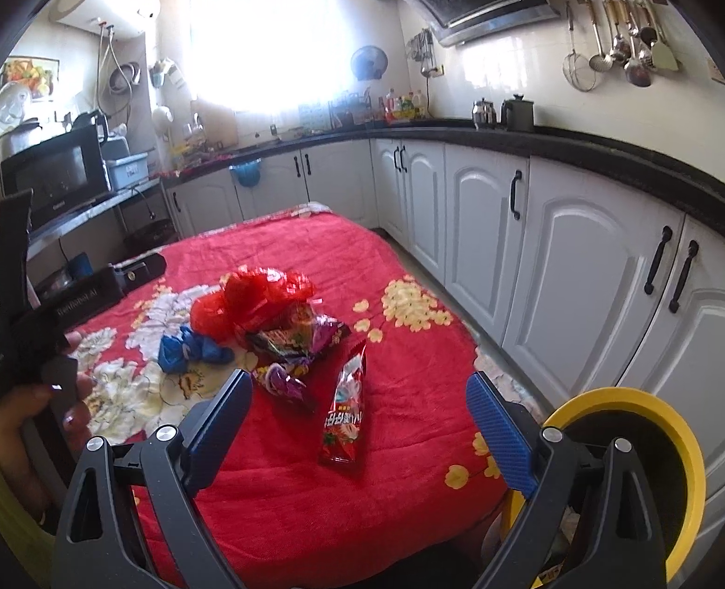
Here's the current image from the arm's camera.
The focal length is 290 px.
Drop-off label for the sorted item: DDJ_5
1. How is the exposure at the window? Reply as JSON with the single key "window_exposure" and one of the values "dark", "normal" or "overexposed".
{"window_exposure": "overexposed"}
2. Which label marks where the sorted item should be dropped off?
The sorted item should go to DDJ_5.
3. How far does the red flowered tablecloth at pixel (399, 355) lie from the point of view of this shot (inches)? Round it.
10 inches.
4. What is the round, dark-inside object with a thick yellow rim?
A bin or bucket
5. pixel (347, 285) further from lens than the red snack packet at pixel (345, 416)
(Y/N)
Y.
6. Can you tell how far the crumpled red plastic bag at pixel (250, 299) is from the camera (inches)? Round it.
11 inches.
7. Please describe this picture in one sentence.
In a kitchen with white cabinets and dark counters, a table with a patterned cloth holds crumpled bags and wrappers, with gripper jaws in the foreground.
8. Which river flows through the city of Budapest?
The Danube
